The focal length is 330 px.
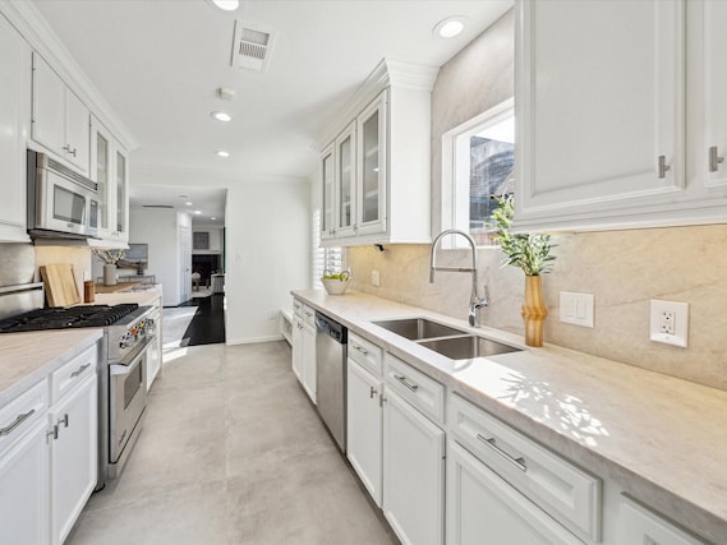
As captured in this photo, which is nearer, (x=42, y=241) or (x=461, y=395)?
(x=461, y=395)

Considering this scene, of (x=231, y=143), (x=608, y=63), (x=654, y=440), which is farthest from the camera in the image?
(x=231, y=143)

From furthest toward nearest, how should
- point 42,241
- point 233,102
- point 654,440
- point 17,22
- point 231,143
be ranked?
point 231,143, point 233,102, point 42,241, point 17,22, point 654,440

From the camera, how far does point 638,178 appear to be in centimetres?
85

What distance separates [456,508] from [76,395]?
1675mm

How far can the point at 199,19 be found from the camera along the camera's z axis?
1.66m

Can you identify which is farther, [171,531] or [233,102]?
[233,102]

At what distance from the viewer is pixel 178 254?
7995mm

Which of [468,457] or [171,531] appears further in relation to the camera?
[171,531]

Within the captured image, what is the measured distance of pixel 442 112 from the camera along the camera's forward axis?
214 cm

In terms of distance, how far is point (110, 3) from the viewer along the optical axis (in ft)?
4.98

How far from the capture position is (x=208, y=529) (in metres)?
1.58

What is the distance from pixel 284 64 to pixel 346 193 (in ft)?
3.52

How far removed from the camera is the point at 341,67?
6.98 feet

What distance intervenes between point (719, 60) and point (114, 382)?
258 centimetres

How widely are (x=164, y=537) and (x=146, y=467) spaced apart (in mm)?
638

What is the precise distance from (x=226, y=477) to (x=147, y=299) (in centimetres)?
185

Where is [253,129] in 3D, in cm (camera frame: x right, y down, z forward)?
(-106, -137, 313)

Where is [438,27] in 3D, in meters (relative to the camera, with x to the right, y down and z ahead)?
(0.39, -1.30, 1.78)

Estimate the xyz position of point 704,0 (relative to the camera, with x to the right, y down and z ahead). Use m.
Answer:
(0.71, -0.57, 0.73)

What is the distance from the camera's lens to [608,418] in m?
0.82

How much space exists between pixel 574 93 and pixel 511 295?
0.92 meters

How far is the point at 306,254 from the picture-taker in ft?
17.0
